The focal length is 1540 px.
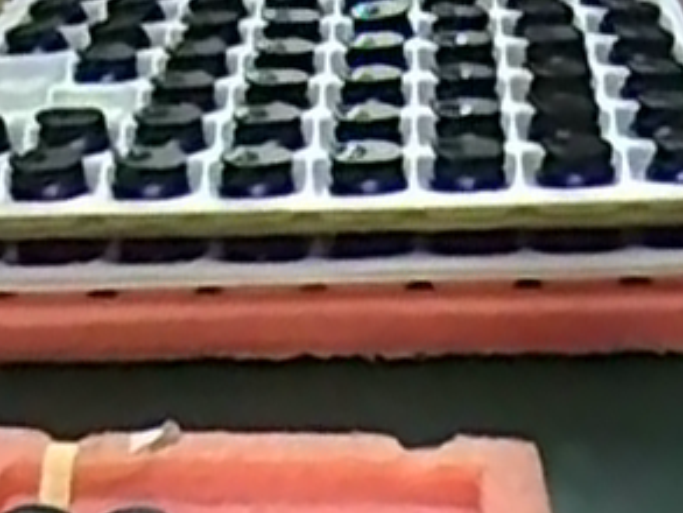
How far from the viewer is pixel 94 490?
1.695 feet

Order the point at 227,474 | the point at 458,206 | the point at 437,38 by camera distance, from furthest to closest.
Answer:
the point at 437,38, the point at 458,206, the point at 227,474

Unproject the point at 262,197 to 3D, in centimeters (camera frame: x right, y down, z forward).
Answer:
(-3.1, -2.3, 60.4)

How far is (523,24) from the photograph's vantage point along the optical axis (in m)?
0.74

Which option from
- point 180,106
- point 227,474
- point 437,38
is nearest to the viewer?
point 227,474

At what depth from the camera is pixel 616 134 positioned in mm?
636

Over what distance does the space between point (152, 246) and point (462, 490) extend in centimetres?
17.4

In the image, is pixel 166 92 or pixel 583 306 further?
pixel 166 92

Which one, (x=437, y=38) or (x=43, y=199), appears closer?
(x=43, y=199)

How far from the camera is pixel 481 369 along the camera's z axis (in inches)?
23.53

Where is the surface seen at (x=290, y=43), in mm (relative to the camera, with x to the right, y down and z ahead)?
(-25, -102, 737)

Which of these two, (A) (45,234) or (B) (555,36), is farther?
(B) (555,36)

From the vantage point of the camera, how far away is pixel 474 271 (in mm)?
605

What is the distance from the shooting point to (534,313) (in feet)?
1.98

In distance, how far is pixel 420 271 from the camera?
603 mm

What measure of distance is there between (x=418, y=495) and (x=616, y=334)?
13.4 centimetres

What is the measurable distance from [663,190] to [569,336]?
6.8 centimetres

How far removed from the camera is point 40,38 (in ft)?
2.56

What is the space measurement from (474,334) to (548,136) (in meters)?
0.09

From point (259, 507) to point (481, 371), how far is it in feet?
0.41

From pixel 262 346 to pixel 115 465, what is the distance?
0.376 feet

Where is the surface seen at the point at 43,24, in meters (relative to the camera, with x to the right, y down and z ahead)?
(-0.153, -0.119, 0.791)

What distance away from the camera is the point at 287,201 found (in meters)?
0.60
